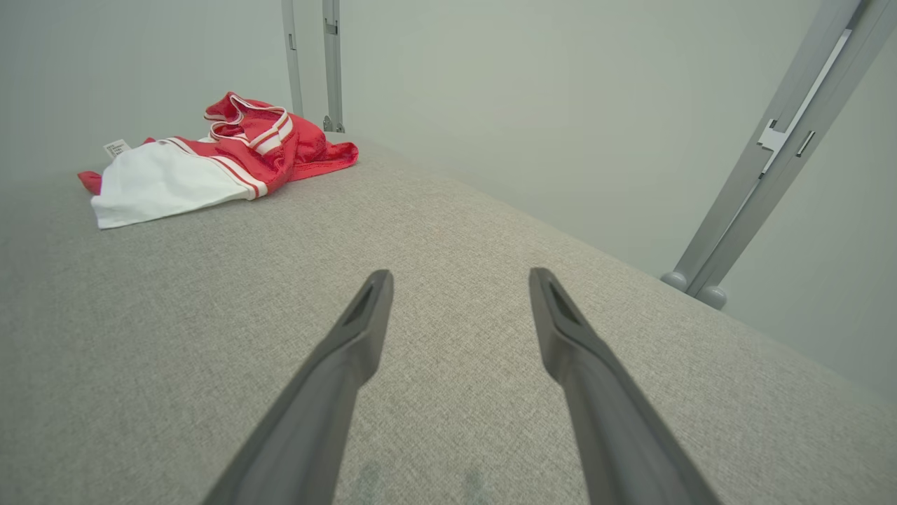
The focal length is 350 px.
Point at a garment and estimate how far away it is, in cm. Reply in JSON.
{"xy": [176, 176], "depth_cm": 30.7}
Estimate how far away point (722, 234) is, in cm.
50.1
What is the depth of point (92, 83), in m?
0.558
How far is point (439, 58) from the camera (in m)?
0.669
